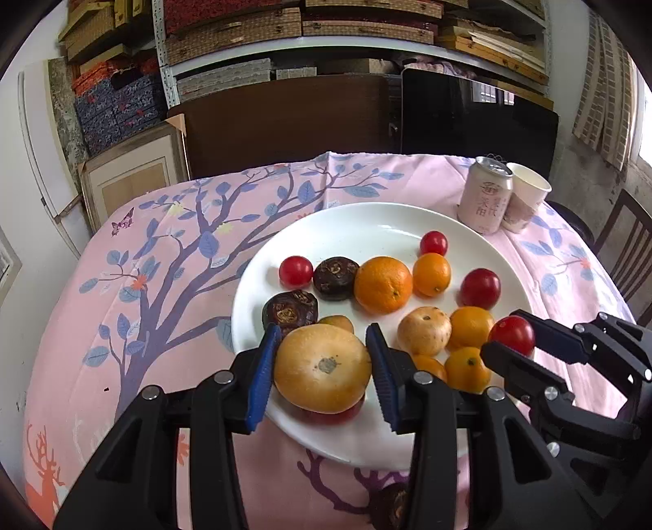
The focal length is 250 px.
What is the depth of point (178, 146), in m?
0.78
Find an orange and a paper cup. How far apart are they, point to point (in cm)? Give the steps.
Orange: at (383, 282), depth ≈ 17.7 cm
Paper cup: at (530, 190), depth ≈ 22.3 cm
Offset across the image ≈ 24.3 cm
Depth offset = 22.3 - 17.7 = 4.6 cm
Straight-line distance = √(offset across the image² + depth offset²) = √(24.3² + 4.6²) = 24.7 cm
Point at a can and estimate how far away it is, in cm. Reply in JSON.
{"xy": [487, 188], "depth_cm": 23.7}
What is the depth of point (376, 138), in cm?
90.3
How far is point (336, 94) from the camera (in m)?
0.78
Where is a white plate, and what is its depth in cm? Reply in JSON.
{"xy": [363, 230], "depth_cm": 26.8}
